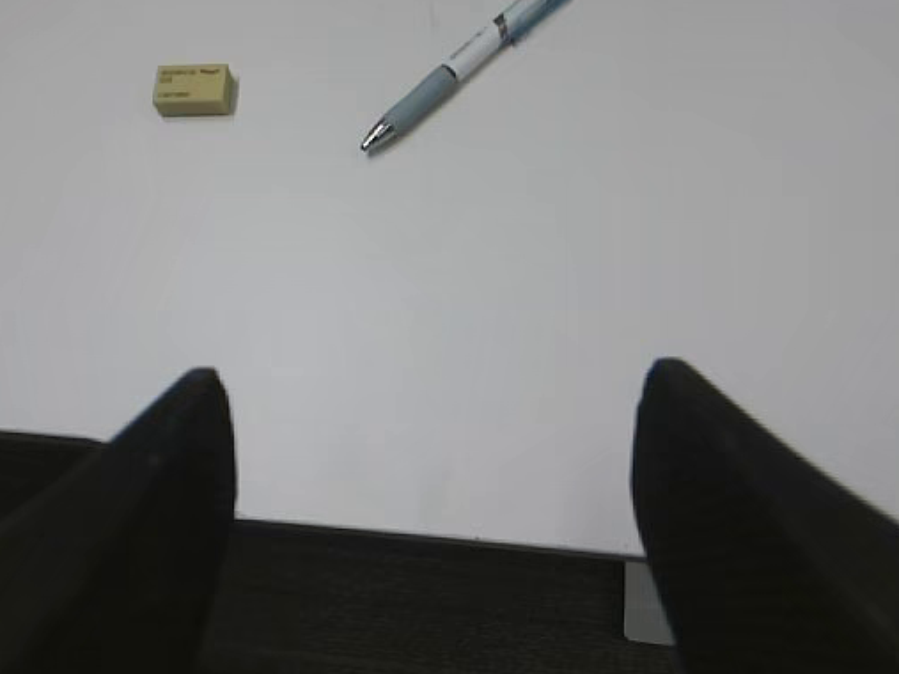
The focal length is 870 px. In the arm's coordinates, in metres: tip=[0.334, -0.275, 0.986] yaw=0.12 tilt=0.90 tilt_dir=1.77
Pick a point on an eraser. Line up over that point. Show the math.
Eraser: pixel (187, 91)
Where the gripper would land: (503, 660)
Error right in the picture ≈ -0.123 m
Error up in the picture ≈ 0.206 m
Picture right, in the arm's axes = (cos(yaw), sin(yaw)) = (cos(0.12), sin(0.12)) = (0.993, 0.120)
Picture up, in the arm's axes = (-sin(yaw), cos(yaw)) = (-0.120, 0.993)
Move = error right × picture right + error up × picture up = -0.123 × (0.993, 0.120) + 0.206 × (-0.120, 0.993) = (-0.147, 0.190) m
Target = tip + move = (0.334, -0.275) + (-0.147, 0.190) = (0.187, -0.085) m
Distance to move = √((-0.147)² + 0.190²) = 0.240 m
Lined up before the move (within 0.02 m)? 0.240 ≥ 0.02, so no
